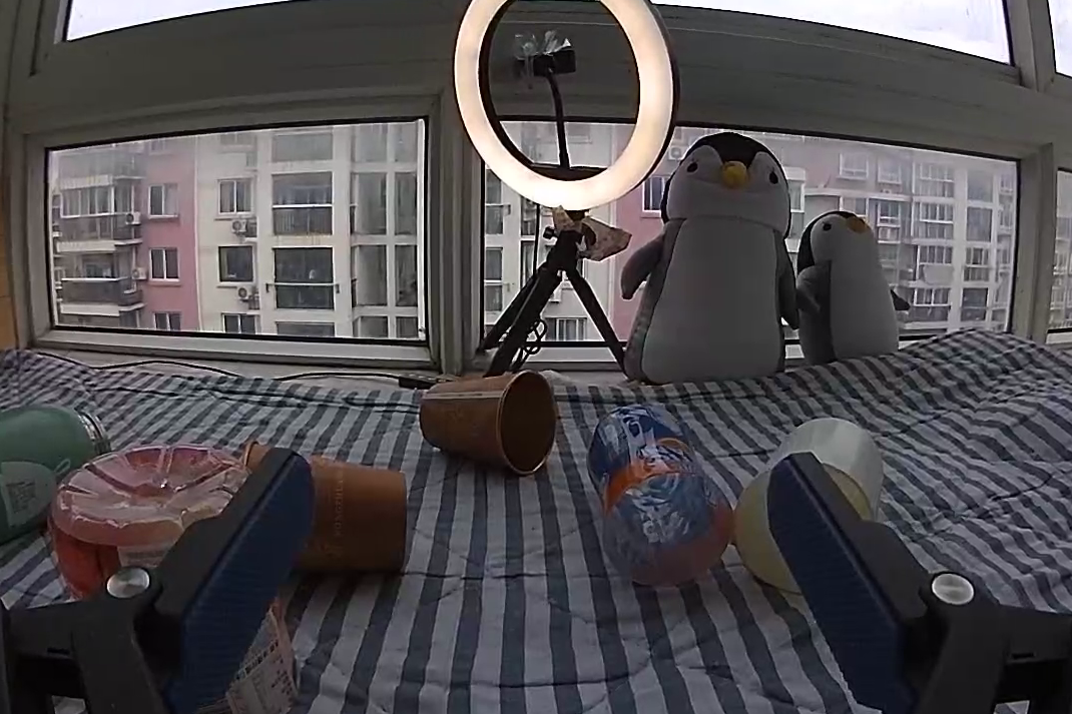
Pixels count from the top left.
How long is the cup located at x=487, y=420 physically?
0.102 m
What's the grasp width for the cup located at x=487, y=420?
0.061 m
Check which of the cup located at x=487, y=420 and the tripod is farther from the camera.
The tripod
